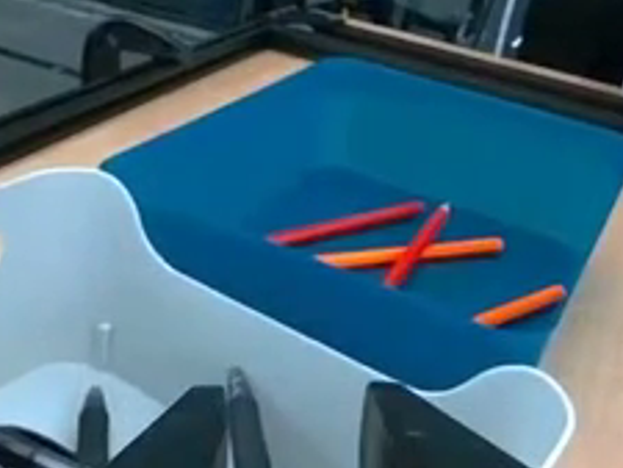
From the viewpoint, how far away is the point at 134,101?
0.62 meters

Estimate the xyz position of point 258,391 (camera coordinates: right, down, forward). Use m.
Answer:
(-0.019, 0.053, 0.300)

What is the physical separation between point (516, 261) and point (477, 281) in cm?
3.9

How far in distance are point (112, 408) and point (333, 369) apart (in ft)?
0.29

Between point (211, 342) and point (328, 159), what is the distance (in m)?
0.28

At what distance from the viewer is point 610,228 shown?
1.865 ft

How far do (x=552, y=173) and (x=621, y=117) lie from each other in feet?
0.76

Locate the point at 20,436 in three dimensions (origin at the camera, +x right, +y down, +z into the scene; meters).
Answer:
(-0.094, 0.065, 0.279)

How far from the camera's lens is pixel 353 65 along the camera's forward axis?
0.56 meters

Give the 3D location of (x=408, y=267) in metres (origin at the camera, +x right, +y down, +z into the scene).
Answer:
(0.046, 0.017, 0.453)

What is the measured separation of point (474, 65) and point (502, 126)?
0.904ft

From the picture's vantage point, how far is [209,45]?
724 millimetres

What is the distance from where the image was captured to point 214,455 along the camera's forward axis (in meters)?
0.08

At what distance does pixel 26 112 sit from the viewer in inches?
20.75

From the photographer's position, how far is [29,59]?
3.24 m

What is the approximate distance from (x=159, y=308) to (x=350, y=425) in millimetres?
78

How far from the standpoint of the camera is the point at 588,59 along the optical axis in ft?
3.55

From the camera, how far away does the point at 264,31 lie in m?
0.79
